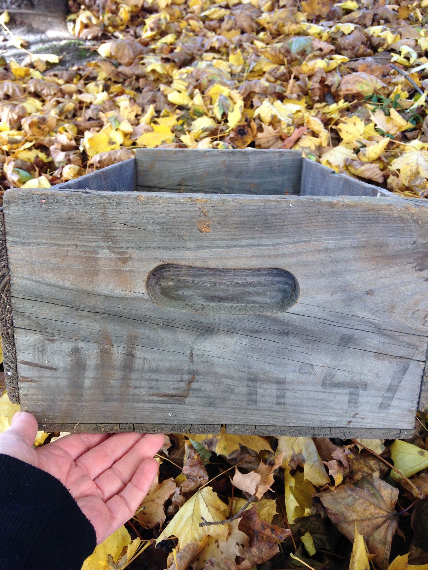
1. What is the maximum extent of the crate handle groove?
11.6 centimetres
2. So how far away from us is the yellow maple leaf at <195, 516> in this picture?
40.1 centimetres
